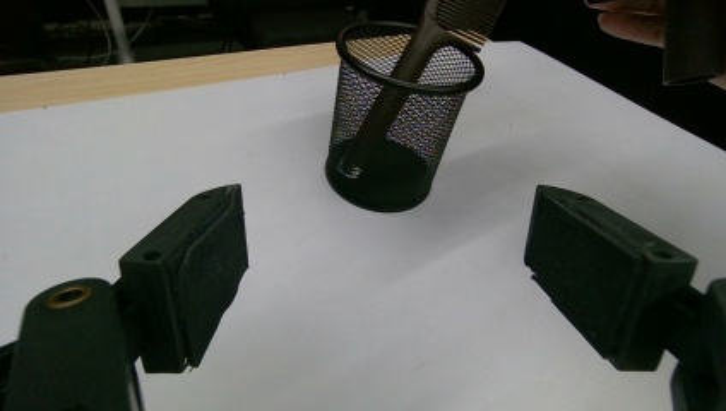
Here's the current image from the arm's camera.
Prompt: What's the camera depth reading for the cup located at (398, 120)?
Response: About 21.2 cm

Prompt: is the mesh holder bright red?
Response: No, it's black

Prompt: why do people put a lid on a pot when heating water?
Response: It traps heat and steam so the water boils faster.

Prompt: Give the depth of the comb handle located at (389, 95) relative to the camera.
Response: About 20.2 cm

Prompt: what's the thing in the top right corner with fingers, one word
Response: Hand

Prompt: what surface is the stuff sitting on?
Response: A white tabletop

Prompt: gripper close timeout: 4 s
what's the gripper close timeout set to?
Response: 4 s

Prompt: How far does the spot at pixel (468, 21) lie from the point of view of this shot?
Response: About 23.6 cm

